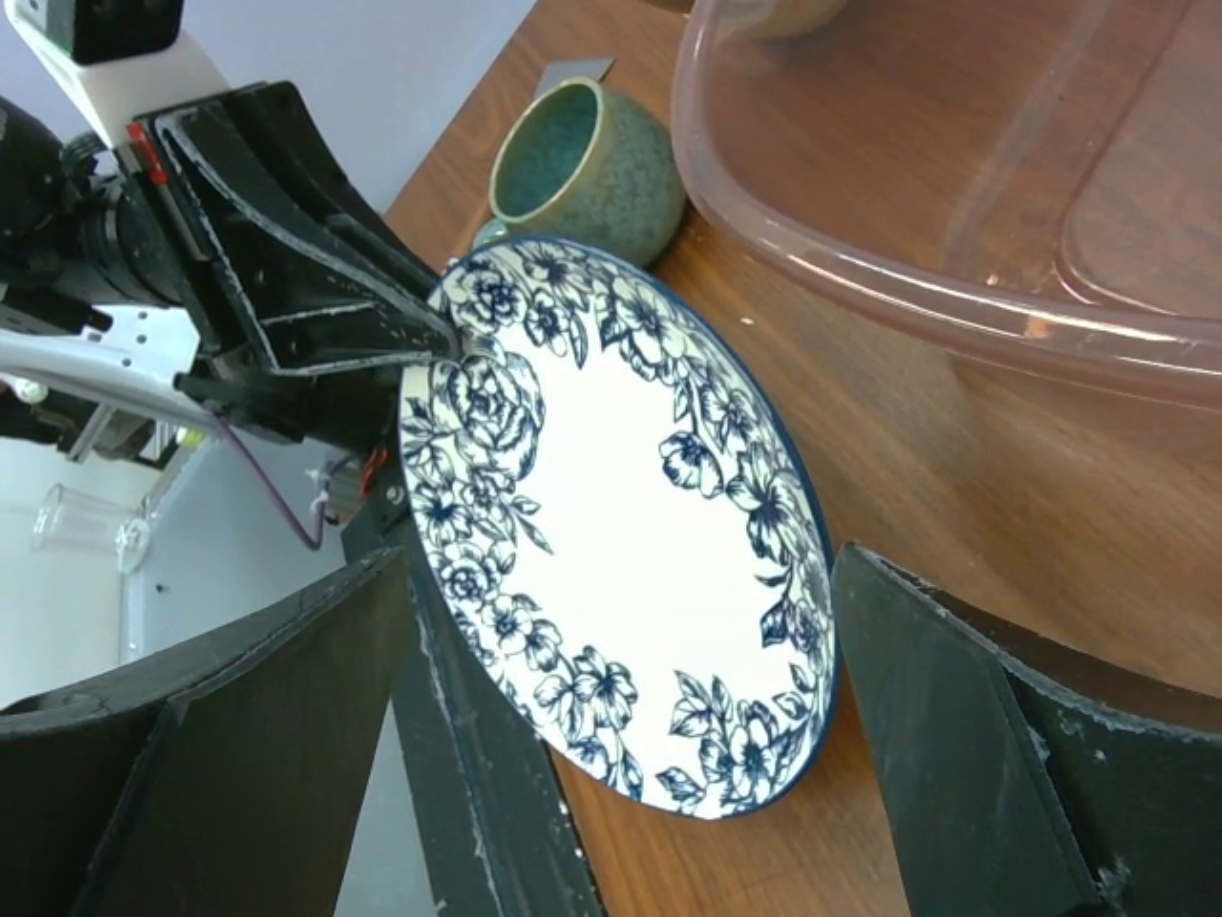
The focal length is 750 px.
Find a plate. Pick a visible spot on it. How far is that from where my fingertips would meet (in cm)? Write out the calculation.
Where the fingertips would meet: pixel (619, 560), depth ≈ 14.9 cm
Plate: pixel (617, 511), depth ≈ 27.3 cm
Ahead = object depth - fingertip depth = 27.3 - 14.9 = 12.4 cm
Right of the fingertips ≈ -0.2 cm
Down from the fingertips ≈ -0.3 cm
Distance = √(ahead² + right² + down²) = √(12.4² + (-0.2)² + (-0.3)²) = 12.4 cm
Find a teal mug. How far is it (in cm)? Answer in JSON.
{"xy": [583, 172], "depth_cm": 39.6}
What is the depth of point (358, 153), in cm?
73.3
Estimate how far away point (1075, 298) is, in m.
0.295
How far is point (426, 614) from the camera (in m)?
0.509
